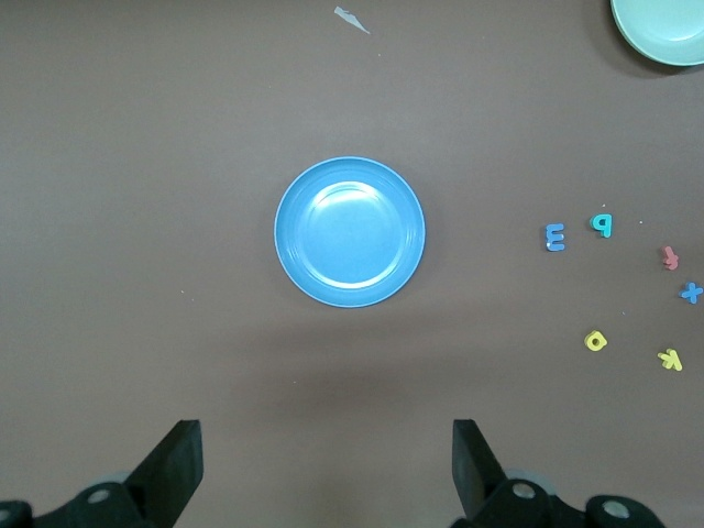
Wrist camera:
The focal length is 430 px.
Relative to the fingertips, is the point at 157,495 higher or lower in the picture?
lower
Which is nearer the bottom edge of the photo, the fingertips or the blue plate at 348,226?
the fingertips
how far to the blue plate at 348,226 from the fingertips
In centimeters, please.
42.8 cm
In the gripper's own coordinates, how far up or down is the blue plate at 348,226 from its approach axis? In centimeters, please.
8.3 cm up
